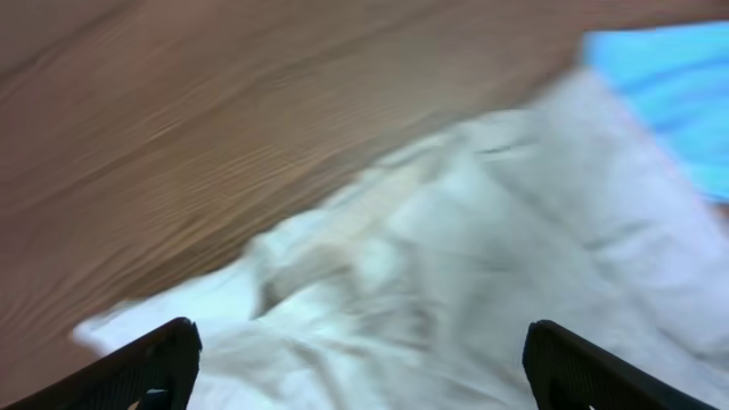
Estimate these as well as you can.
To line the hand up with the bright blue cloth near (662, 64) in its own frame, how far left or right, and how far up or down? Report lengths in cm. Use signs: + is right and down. (21.8, -5.3)
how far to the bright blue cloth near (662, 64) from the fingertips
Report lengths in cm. 31.1
